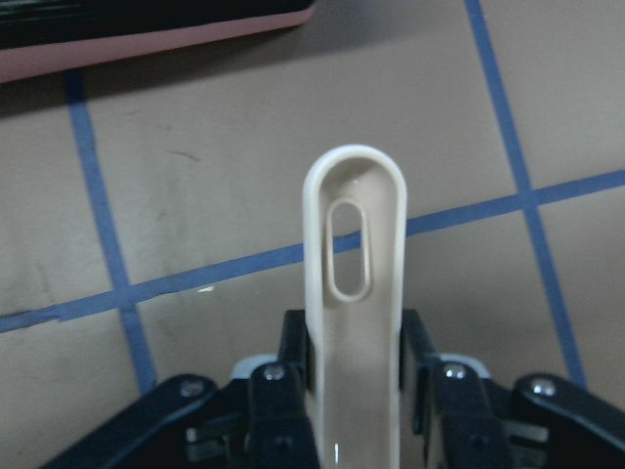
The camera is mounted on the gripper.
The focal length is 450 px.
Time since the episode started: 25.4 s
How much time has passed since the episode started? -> 25.4 s have passed since the episode started.
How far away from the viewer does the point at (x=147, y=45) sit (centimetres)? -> about 22.6 cm
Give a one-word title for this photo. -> Grip
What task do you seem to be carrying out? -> I seem to be holding or picking up a long white object with my gripper.
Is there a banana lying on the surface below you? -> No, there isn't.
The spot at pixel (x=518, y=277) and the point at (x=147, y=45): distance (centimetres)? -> about 23.6 cm
